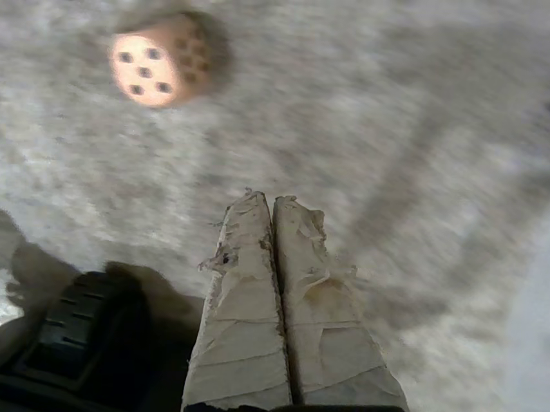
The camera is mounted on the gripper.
Input: How long is the tan die, measured along its longest visible side?
Output: 70 millimeters
